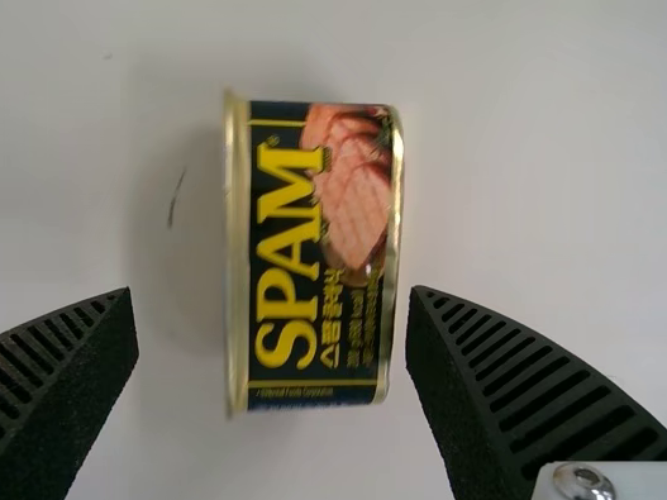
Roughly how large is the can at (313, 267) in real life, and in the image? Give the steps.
Physical span ~ 8.6 cm
Endpoints: (313, 103), (313, 405)
Span in pixels = 405 - 103 = 302 px
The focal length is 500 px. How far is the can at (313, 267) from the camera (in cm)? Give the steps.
Depth = focal length * physical span / span in pixels = 500 * 8.6 / 302 = 14.2 cm
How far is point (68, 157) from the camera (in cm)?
17.6
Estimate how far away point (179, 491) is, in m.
0.212
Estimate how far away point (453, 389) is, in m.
0.101
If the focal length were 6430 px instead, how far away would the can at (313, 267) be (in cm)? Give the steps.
Depth = focal length * physical span / span in pixels = 6430 * 8.6 / 302 = 183.1 cm
